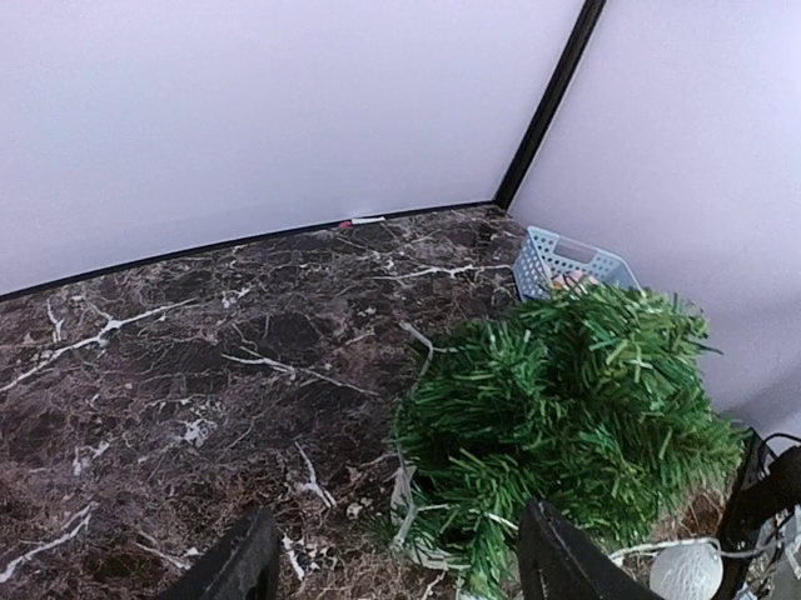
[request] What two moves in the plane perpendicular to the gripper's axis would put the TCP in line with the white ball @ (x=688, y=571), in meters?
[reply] 0.180 meters to the right / 0.138 meters down
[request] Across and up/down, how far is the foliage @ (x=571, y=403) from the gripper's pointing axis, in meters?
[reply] 0.075 meters to the right / 0.022 meters down
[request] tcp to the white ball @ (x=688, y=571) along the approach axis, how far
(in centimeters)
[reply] 3.7 centimeters
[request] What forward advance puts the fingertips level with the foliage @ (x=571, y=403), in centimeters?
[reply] 7.5 centimeters
